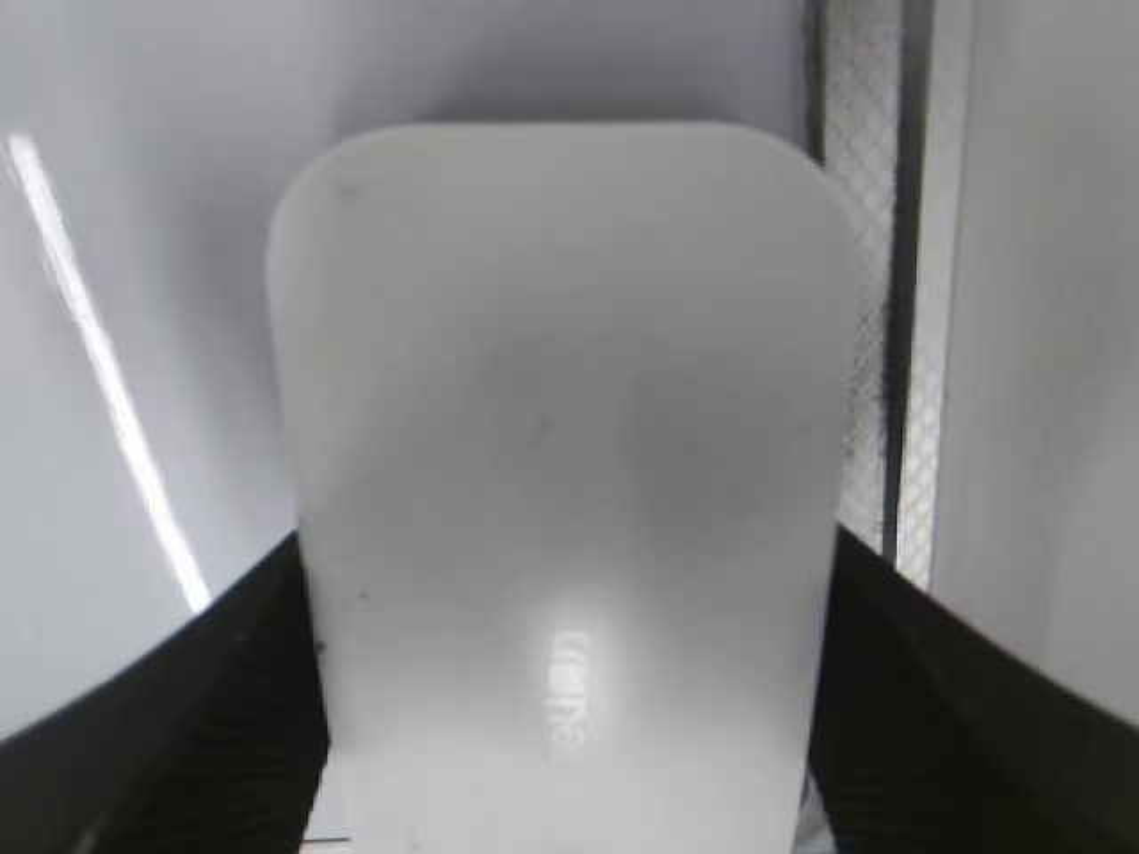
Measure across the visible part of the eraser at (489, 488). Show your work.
Physical size ≈ 6.0 cm
Edges: (296, 488), (837, 488)
Size in the image = 837 − 296 = 541 px
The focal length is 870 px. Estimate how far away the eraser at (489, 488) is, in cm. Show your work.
Distance = focal length × physical size / size in the image = 870 × 6.0 / 541 = 9.6 cm
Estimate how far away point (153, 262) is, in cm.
12.5
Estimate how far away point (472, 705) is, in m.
0.11
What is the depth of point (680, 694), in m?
0.11
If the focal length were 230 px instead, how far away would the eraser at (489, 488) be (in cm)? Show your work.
Distance = focal length × physical size / size in the image = 230 × 6.0 / 541 = 2.6 cm
